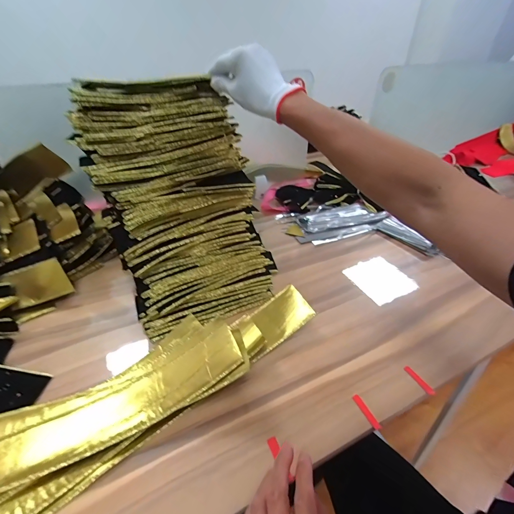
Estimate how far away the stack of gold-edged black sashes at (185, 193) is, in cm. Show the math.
Endpoints: (136, 81), (215, 318)
Physical size ≈ 40.2 cm
Size in pixels = √((215 − 136)² + (318 − 81)²) = 250 px
Focal length ≈ 290 px
Depth = focal length × physical size ÷ size in pixels = 290 × 40.2 ÷ 250 = 46.6 cm
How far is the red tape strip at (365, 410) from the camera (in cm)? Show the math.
Endpoints: (354, 394), (379, 429)
Physical size ≈ 5.2 cm
Size in pixels = √((379 − 354)² + (429 − 394)²) = 43 px
Depth = focal length × physical size ÷ size in pixels = 290 × 5.2 ÷ 43 = 35.1 cm
